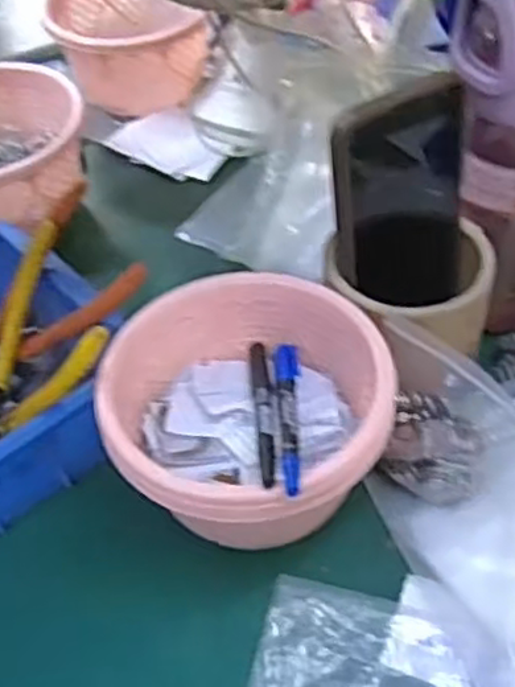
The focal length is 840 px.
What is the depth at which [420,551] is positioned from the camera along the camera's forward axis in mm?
458

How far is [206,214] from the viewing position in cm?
67.9

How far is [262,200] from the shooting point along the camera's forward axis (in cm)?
63.4

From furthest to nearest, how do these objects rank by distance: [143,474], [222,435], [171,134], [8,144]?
[171,134]
[8,144]
[222,435]
[143,474]

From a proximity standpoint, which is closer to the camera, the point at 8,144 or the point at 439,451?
the point at 439,451

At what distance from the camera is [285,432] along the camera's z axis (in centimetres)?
41.4

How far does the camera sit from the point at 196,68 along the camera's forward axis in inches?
29.50

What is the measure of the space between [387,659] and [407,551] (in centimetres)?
6.5

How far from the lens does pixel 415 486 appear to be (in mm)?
478

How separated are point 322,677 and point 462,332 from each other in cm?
21.4

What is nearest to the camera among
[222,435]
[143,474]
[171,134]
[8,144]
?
[143,474]

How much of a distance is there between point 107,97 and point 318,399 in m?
0.426

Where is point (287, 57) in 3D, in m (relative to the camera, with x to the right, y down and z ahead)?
(0.023, -0.213, 0.653)

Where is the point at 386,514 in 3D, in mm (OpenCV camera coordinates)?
(75, 100, 481)

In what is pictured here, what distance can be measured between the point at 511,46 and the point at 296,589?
29.7 cm

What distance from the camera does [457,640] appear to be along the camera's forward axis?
42.3 centimetres

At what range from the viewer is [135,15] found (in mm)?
840

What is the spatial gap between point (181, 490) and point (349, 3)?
0.454 meters

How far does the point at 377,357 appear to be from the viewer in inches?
17.17

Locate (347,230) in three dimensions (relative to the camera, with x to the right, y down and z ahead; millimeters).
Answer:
(50, -61, 468)

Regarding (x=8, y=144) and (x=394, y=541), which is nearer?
(x=394, y=541)

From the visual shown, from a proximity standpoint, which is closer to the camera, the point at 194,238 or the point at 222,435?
the point at 222,435

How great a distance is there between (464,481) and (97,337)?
8.52 inches
